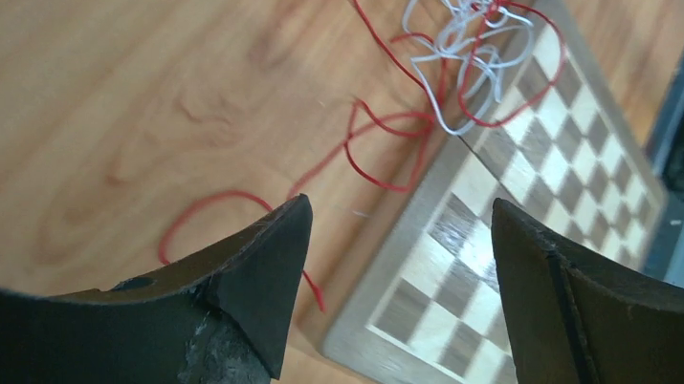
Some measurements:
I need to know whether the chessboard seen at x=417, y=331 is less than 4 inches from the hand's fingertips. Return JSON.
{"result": false}
